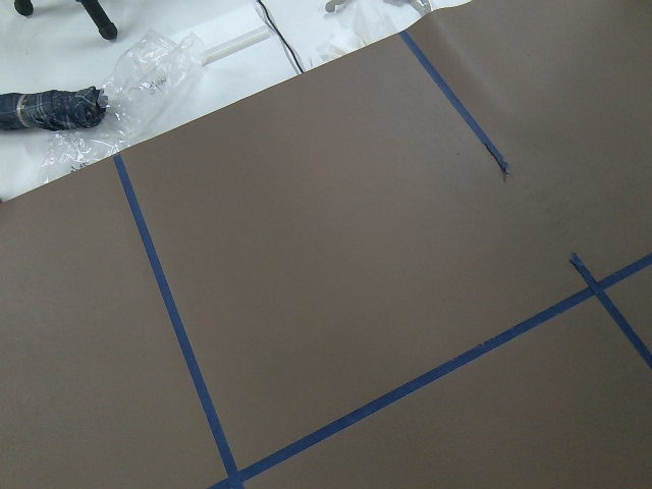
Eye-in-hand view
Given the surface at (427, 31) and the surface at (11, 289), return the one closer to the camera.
surface at (11, 289)

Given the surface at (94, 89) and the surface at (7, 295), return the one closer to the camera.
surface at (7, 295)

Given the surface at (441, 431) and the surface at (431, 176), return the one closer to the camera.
surface at (441, 431)

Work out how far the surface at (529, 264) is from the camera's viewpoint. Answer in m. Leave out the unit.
0.498

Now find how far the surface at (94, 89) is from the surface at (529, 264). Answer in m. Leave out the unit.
0.637

